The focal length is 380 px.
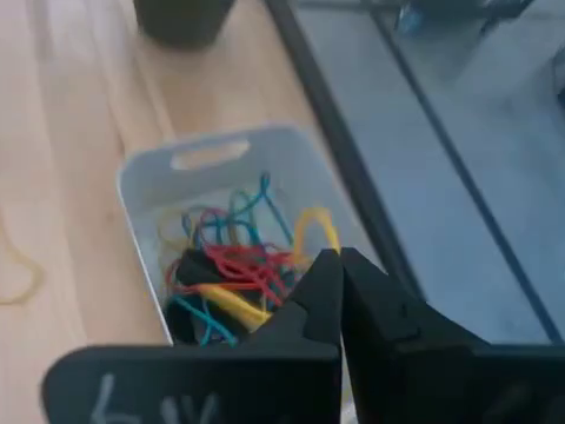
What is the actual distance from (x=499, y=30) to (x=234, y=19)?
234.6 cm

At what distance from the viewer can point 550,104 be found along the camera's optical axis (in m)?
2.05

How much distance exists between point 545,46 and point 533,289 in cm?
158.4

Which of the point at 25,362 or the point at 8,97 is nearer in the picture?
the point at 25,362

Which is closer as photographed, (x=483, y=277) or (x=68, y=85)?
(x=68, y=85)

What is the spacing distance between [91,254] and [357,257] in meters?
0.24

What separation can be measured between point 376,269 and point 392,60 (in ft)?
6.14

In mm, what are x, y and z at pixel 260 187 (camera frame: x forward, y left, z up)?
(337, 19, 21)

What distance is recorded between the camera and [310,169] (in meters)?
0.29

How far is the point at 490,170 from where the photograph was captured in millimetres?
1638

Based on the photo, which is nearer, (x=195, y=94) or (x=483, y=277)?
(x=195, y=94)

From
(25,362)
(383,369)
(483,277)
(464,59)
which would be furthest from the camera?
(464,59)

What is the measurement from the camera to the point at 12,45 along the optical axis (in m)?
0.33

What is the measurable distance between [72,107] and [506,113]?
2067mm

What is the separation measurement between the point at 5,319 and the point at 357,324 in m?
0.26

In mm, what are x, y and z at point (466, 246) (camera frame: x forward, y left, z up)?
(1415, -694, -131)

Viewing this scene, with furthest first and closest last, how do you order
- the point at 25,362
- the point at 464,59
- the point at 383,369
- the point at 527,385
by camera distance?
the point at 464,59
the point at 25,362
the point at 383,369
the point at 527,385

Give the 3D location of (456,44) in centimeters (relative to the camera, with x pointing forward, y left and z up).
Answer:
(197.8, -91.7, 88.4)

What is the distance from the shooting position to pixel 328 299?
74 mm

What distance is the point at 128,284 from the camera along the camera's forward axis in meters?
0.28

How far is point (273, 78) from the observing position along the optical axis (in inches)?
16.49

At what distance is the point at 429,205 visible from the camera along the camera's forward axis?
1.44 m

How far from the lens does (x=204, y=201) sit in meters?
0.32
